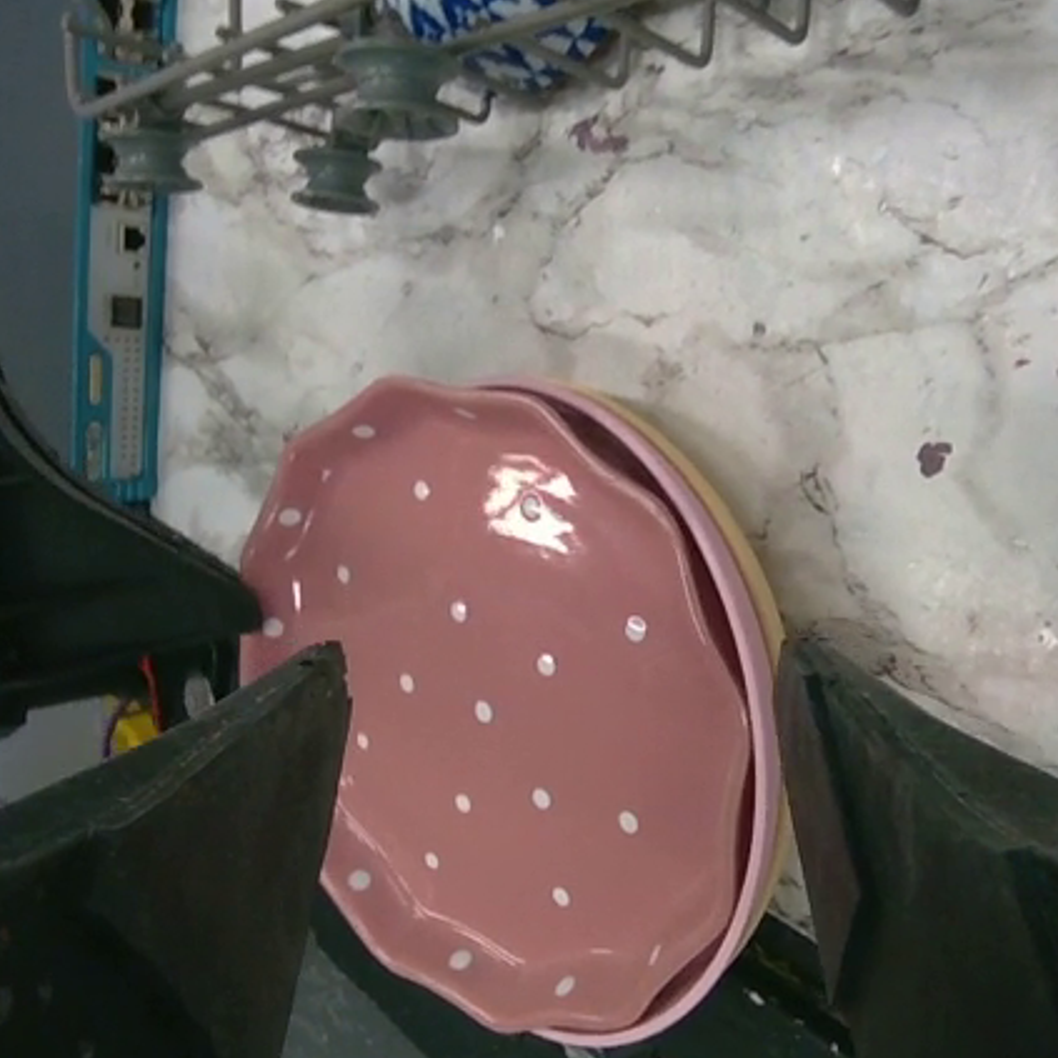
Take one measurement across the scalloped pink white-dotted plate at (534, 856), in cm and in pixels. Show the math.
Actual size: about 19.4 cm
Opposite edges: (379, 384), (624, 1027)
Size in pixels = sqrt((624 - 379)^2 + (1027 - 384)^2) = 688 px
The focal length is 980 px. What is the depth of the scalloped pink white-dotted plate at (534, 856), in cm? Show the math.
Distance = focal length * actual size / size in pixels = 980 * 19.4 / 688 = 27.6 cm
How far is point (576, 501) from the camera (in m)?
0.272
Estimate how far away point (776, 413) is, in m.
0.269
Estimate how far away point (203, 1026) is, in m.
0.091
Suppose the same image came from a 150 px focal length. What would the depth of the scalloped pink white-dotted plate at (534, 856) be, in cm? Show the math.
Distance = focal length * actual size / size in pixels = 150 * 19.4 / 688 = 4.2 cm
